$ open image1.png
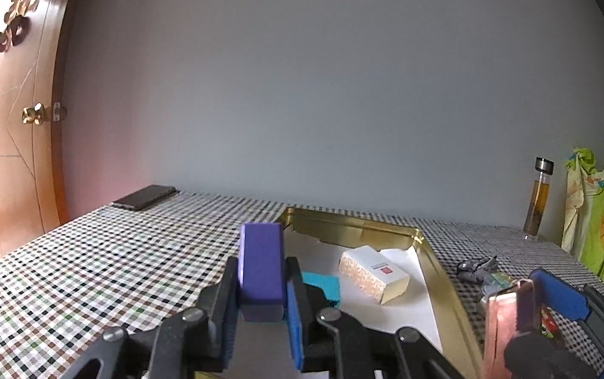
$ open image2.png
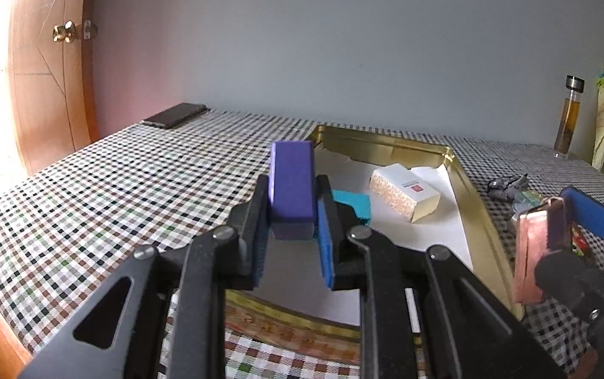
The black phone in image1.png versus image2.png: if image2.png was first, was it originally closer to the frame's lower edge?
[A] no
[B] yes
[A] no
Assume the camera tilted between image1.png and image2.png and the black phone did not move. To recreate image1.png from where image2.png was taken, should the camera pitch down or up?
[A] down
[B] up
[B] up
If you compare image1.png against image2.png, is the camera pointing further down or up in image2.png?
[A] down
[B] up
[A] down
